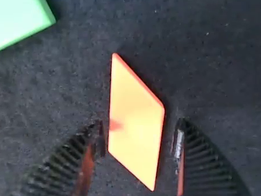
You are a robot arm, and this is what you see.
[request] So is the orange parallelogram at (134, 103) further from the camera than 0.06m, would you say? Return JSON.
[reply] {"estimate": true}
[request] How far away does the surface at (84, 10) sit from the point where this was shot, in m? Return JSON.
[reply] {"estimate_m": 0.112}
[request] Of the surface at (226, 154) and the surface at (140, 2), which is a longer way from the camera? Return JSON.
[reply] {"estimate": "surface at (226, 154)"}
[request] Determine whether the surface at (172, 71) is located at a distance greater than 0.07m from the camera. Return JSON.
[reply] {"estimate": true}
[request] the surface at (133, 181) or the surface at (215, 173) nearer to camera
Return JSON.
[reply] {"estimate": "surface at (215, 173)"}
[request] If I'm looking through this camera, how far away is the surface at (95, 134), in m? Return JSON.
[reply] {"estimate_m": 0.117}
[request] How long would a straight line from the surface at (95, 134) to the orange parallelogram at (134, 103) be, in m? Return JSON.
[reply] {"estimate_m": 0.024}
